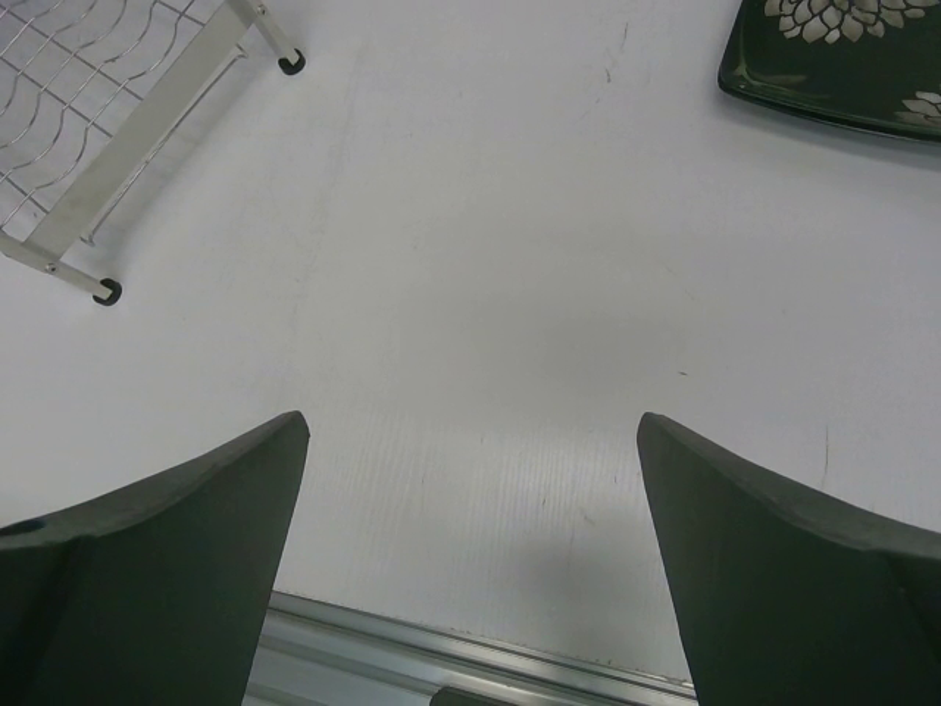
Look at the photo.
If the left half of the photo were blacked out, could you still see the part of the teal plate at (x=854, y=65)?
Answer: Yes
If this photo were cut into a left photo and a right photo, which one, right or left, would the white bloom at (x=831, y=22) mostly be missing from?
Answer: Left
